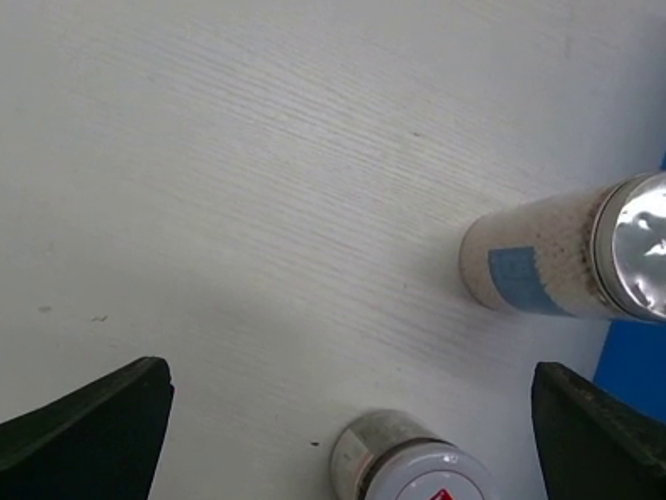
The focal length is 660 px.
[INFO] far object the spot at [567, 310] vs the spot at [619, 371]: The spot at [619, 371].
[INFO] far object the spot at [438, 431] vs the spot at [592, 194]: The spot at [438, 431].
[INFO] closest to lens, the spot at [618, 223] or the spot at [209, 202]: The spot at [618, 223].
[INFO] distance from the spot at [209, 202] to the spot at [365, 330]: 10.9 cm.
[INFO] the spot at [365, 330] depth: 36.5 cm.
